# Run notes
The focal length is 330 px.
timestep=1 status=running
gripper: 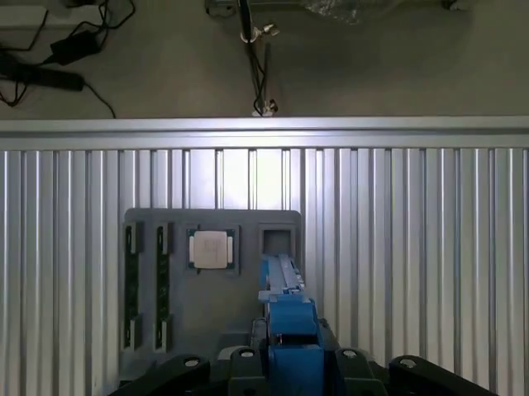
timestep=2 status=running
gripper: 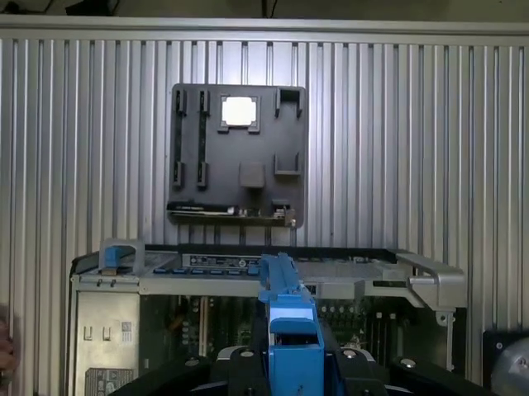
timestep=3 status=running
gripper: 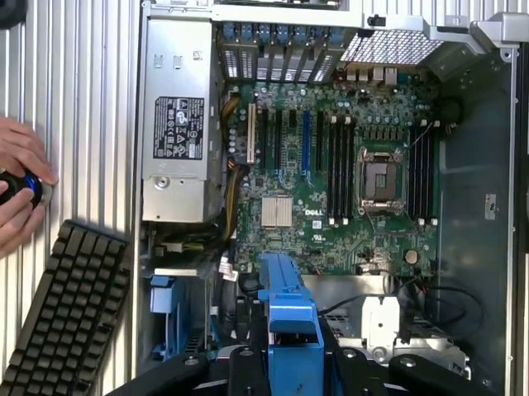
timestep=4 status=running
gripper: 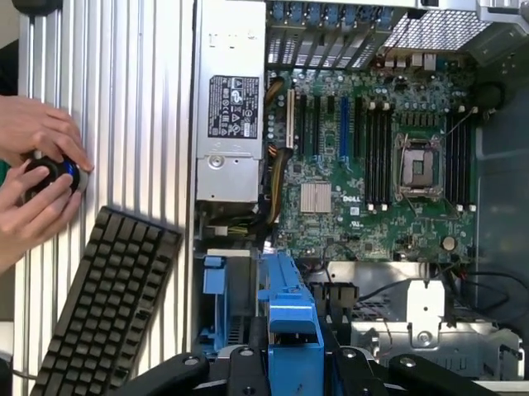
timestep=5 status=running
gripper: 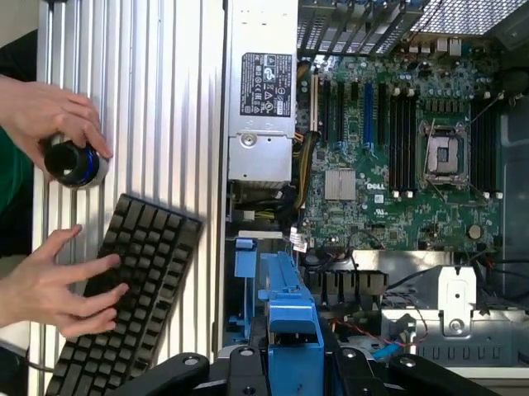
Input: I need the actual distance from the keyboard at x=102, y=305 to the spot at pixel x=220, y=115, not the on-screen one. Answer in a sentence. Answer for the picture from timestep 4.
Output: The 3D distance between the keyboard at x=102, y=305 and the spot at pixel x=220, y=115 comes to 0.33 metres.
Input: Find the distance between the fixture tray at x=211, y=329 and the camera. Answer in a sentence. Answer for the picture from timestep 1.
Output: The image puts the fixture tray at x=211, y=329 at a depth of 0.37 metres.
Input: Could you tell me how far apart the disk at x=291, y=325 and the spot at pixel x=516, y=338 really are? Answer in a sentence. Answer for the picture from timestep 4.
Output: The disk at x=291, y=325 and the spot at pixel x=516, y=338 are 0.37 metres apart.
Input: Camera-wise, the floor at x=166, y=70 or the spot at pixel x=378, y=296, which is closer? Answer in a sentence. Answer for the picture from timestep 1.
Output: Measured from the camera, the closer of the floor at x=166, y=70 and the spot at pixel x=378, y=296 is the spot at pixel x=378, y=296.
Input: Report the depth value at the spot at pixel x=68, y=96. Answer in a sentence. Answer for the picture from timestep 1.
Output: Measured from the camera, the spot at pixel x=68, y=96 is 1.25 metres away.
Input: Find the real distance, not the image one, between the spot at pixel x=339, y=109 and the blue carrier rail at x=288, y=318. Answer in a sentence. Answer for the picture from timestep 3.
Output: A straight line from the spot at pixel x=339, y=109 to the blue carrier rail at x=288, y=318 would be 0.42 metres long.
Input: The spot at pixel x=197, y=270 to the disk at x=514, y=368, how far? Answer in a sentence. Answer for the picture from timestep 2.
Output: The straight-line distance between the spot at pixel x=197, y=270 and the disk at x=514, y=368 is 0.49 metres.
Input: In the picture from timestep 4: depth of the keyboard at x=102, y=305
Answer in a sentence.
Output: Seen from the camera, the keyboard at x=102, y=305 lies at a depth of 0.46 metres.
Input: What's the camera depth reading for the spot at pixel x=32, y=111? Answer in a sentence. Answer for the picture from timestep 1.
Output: The spot at pixel x=32, y=111 is at a depth of 1.26 metres.
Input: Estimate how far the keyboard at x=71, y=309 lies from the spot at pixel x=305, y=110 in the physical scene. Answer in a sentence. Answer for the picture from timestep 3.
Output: The distance of the spot at pixel x=305, y=110 from the keyboard at x=71, y=309 is about 0.45 metres.
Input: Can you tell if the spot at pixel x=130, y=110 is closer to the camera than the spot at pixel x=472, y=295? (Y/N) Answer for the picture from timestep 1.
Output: N
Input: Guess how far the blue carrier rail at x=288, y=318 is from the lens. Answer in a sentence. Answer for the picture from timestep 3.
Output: The range from the camera to the blue carrier rail at x=288, y=318 is 0.12 metres.
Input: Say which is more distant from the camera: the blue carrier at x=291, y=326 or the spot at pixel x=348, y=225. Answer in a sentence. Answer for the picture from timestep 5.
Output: As for the blue carrier at x=291, y=326 and the spot at pixel x=348, y=225, the farther away is the spot at pixel x=348, y=225.
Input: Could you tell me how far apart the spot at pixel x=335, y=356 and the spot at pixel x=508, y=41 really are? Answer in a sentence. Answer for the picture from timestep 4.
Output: The real-world distance between the spot at pixel x=335, y=356 and the spot at pixel x=508, y=41 is approximately 0.47 metres.
